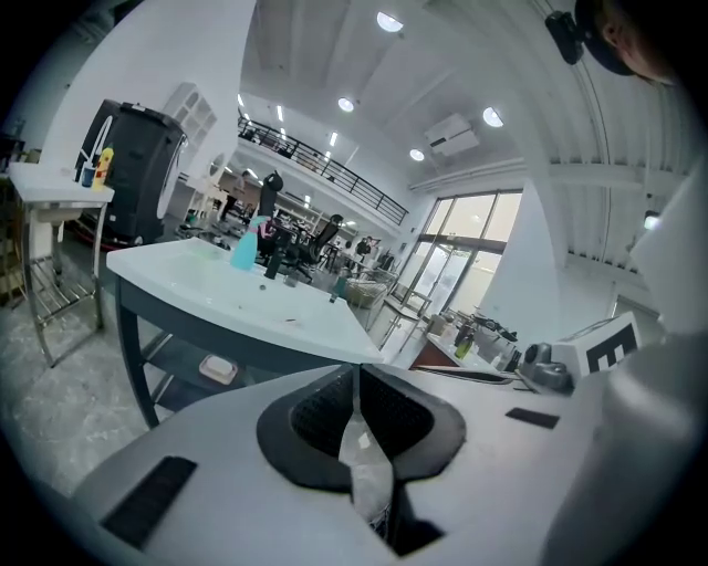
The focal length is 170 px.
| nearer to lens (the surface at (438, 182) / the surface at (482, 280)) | the surface at (482, 280) |
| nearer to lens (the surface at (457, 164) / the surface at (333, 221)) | the surface at (333, 221) |
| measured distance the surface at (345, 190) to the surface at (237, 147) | 4.18 m |
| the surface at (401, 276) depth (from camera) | 6.06 m |
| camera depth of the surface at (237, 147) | 4.05 m |
